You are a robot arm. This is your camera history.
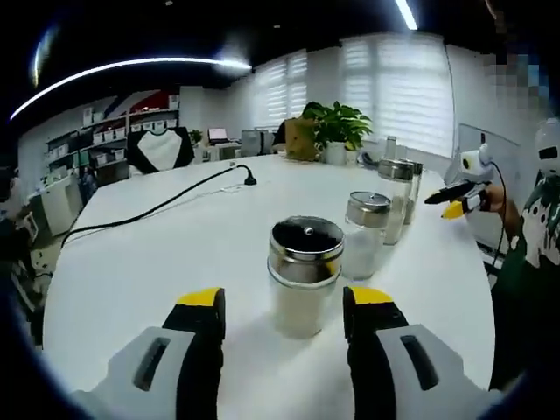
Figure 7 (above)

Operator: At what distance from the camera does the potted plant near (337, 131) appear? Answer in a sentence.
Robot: The potted plant near (337, 131) sits about 899 mm away.
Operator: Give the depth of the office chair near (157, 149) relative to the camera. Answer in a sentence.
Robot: I'd say 885 mm.
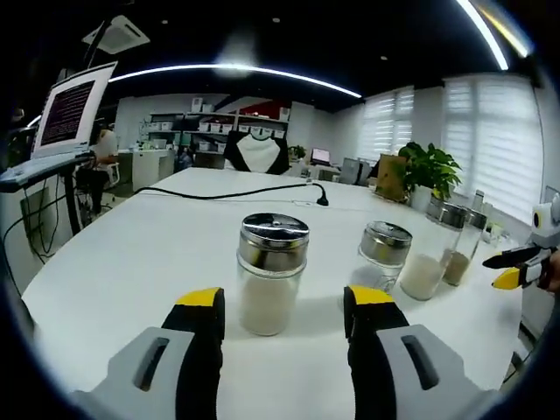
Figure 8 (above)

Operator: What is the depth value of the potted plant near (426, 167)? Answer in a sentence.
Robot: I'd estimate 691 mm.
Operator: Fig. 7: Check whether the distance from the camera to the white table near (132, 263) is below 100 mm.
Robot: No
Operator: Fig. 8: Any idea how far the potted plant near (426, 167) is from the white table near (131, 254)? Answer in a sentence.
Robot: They're about 1054 mm apart.
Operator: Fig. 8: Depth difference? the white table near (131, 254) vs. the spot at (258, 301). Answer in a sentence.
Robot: The white table near (131, 254) is 57 mm farther back.
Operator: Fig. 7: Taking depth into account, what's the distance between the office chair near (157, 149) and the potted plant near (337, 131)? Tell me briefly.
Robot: roughly 1054 mm
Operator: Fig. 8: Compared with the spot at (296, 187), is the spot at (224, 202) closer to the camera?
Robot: Yes
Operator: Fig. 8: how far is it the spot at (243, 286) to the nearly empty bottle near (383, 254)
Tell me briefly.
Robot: Somewhere around 104 mm.
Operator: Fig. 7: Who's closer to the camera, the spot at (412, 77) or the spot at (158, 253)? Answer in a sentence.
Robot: That's the spot at (158, 253).
